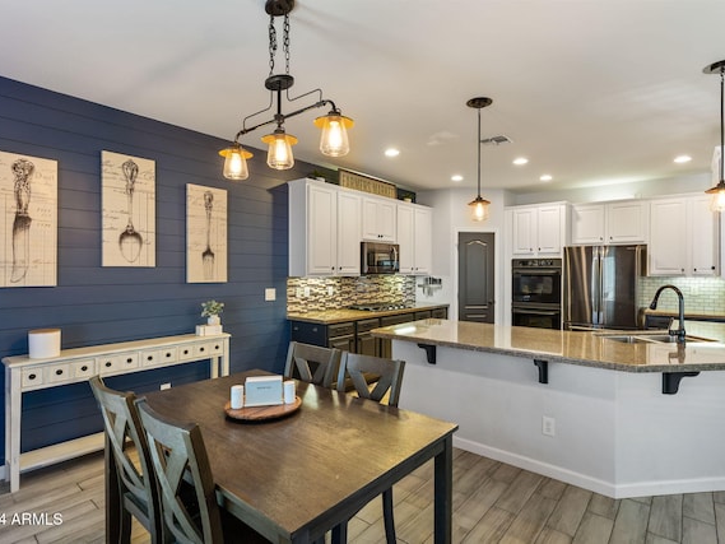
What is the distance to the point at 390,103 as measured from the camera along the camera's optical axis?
3.02m

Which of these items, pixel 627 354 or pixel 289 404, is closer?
pixel 289 404

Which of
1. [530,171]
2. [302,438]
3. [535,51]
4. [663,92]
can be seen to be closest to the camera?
[302,438]

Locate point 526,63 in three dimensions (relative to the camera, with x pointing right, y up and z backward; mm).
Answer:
(981, 1245, -2400)

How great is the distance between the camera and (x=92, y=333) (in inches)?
124

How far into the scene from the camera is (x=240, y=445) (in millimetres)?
1541

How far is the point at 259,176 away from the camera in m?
4.23

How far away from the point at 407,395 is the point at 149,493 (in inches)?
88.0

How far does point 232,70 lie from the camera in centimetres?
257

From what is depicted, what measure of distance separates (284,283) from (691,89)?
3805 mm

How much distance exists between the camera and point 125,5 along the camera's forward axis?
197 cm

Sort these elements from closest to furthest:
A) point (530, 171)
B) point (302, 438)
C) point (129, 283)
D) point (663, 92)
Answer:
point (302, 438) → point (663, 92) → point (129, 283) → point (530, 171)

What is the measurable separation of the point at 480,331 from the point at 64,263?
10.2 feet

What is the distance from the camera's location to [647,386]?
7.99 ft

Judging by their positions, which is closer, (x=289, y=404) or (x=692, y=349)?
(x=289, y=404)

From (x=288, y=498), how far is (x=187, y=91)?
2.73 metres

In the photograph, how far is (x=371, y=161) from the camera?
15.1 feet

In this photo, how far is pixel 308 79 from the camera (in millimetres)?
2658

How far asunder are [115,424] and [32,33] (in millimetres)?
2096

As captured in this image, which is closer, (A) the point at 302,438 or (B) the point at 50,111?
(A) the point at 302,438

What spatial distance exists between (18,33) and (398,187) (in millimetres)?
4488

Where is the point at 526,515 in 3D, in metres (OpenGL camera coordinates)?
(0.93, -1.37, -2.27)

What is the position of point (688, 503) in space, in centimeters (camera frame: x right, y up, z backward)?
(191, -136, -232)
